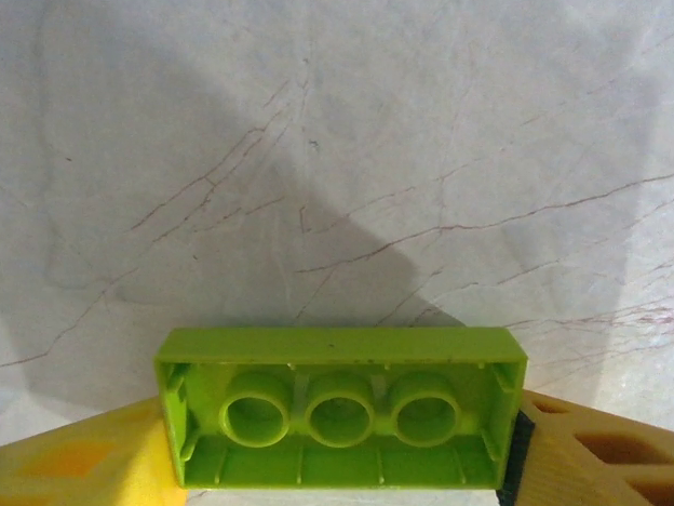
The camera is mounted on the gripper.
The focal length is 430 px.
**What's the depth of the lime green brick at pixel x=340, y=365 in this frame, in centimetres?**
I'd estimate 8.1 cm.

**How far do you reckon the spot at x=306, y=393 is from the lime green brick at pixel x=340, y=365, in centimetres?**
About 0.9 cm.

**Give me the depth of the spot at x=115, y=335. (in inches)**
Its depth is about 3.4 in.

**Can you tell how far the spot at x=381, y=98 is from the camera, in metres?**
Around 0.070 m.

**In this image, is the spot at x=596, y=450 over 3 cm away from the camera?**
yes

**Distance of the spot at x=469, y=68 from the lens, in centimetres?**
6.8 cm or so.

